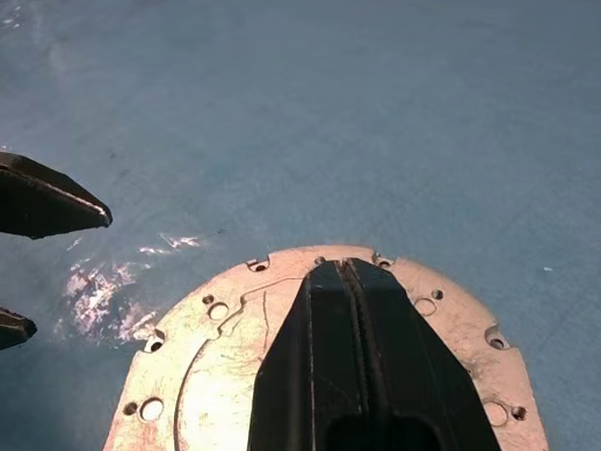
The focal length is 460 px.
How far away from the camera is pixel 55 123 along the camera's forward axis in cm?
30.2

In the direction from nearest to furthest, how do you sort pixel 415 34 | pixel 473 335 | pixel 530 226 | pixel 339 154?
1. pixel 473 335
2. pixel 530 226
3. pixel 339 154
4. pixel 415 34

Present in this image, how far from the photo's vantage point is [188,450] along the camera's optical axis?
90 millimetres

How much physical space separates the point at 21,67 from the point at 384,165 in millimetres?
336

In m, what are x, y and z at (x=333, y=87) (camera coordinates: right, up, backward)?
(0.020, 0.085, -0.282)

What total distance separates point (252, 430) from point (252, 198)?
16.2 centimetres

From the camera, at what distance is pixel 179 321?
0.374ft

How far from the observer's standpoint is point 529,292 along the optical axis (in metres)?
0.166

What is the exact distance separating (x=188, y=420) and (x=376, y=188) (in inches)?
5.67

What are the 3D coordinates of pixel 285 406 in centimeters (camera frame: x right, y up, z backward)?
(-0.2, -2.4, -6.2)

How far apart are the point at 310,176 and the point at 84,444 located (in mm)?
144

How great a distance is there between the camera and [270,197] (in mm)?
216

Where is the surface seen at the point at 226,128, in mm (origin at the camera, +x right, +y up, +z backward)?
(-43, 57, -266)

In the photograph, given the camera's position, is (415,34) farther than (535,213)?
Yes

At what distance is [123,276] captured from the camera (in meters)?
0.197

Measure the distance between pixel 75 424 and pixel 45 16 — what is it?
460 millimetres

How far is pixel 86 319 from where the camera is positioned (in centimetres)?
18.5

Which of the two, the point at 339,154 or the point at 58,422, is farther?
the point at 339,154

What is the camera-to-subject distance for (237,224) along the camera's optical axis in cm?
20.6

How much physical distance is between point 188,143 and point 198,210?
6.1 centimetres

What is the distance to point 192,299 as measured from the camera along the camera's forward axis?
0.392ft

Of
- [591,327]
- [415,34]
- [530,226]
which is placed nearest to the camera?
[591,327]

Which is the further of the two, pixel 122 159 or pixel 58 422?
pixel 122 159
